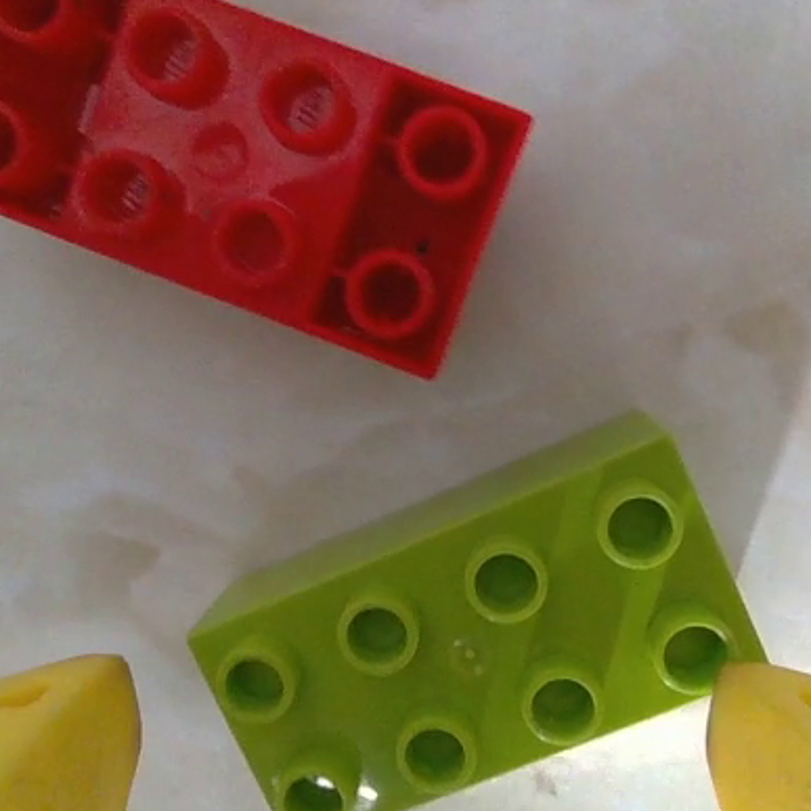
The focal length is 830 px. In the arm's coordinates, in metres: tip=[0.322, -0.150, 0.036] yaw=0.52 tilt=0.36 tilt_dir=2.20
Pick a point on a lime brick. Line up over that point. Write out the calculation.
Lime brick: at (472, 625)
Where the gripper would land: (424, 678)
Offset right in the image ≈ 0.006 m
Offset up in the image ≈ 0.007 m
Image right, in the arm's axes = (cos(yaw), sin(yaw)) = (cos(0.52), sin(0.52)) = (0.868, 0.497)
Image up, in the arm's axes = (-sin(yaw), cos(yaw)) = (-0.497, 0.868)
Move = offset right * image right + offset up * image up = 0.006 * (0.868, 0.497) + 0.007 * (-0.497, 0.868) = (0.002, 0.009) m
Goal = tip + move = (0.322, -0.150) + (0.002, 0.009) = (0.324, -0.141) m
Distance to move = sqrt(0.002^2 + 0.009^2) = 0.009 m
Lined up already (within 0.02 m)? 0.009 < 0.02, so yes
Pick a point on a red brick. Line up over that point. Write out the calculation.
Red brick: at (231, 143)
Where the gripper would land: (424, 678)
Offset right in the image ≈ -0.022 m
Offset up in the image ≈ 0.063 m
Image right, in the arm's axes = (cos(yaw), sin(yaw)) = (cos(0.52), sin(0.52)) = (0.868, 0.497)
Image up, in the arm's axes = (-sin(yaw), cos(yaw)) = (-0.497, 0.868)
Move = offset right * image right + offset up * image up = -0.022 * (0.868, 0.497) + 0.063 * (-0.497, 0.868) = (-0.050, 0.044) m
Goal = tip + move = (0.322, -0.150) + (-0.050, 0.044) = (0.272, -0.106) m
Distance to move = sqrt((-0.050)^2 + 0.044^2) = 0.067 m
Lined up already (within 0.02 m)? 0.067 >= 0.02, so no
